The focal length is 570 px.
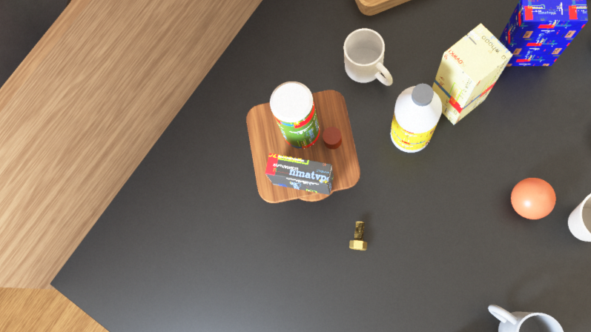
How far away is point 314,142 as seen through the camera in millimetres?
813

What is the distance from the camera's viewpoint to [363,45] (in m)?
1.028

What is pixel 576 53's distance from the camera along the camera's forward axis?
997mm

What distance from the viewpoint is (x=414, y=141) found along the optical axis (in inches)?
36.33

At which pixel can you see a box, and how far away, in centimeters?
[299,173], 73.8 centimeters

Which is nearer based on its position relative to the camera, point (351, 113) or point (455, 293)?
point (455, 293)

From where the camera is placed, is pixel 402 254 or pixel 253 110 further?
pixel 402 254

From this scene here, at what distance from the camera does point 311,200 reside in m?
0.981

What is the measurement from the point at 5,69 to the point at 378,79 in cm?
128.3

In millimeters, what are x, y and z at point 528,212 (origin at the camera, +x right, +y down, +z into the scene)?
(366, 73, 895)

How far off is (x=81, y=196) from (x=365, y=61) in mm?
537

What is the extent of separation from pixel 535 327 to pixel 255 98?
0.606 meters

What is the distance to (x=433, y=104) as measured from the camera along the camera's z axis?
833 millimetres

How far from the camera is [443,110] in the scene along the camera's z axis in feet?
3.233

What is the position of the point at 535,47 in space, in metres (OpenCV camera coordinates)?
(0.393, -0.193, 0.929)

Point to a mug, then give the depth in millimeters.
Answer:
(365,53), 1035 millimeters

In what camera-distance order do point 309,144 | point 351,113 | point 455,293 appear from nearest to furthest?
point 309,144, point 455,293, point 351,113

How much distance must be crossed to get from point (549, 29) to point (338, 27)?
0.366 m

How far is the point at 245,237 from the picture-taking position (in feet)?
3.234

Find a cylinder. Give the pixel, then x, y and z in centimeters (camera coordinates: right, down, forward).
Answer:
[332, 138], at (5.2, -3.9, 79.3)
